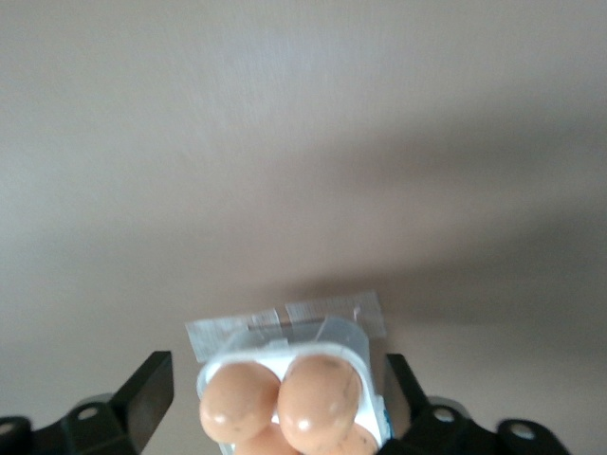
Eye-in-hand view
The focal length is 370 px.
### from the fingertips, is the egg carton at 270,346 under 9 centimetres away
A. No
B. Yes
B

